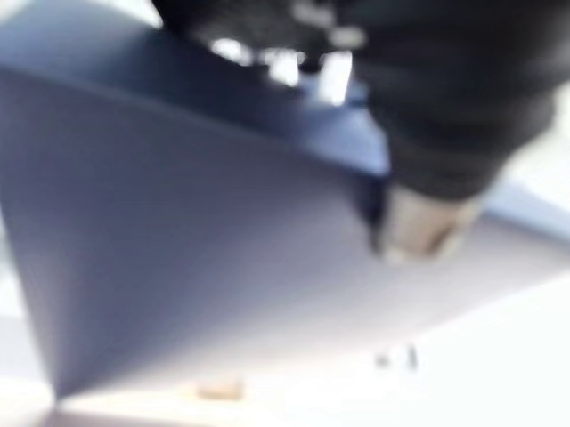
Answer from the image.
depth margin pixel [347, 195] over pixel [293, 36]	0.04 meters
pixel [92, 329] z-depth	0.15 meters
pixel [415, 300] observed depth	0.17 meters
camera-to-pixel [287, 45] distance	0.07 meters
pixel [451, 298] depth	0.17 meters
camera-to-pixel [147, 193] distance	0.10 meters
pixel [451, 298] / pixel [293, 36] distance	0.17 meters
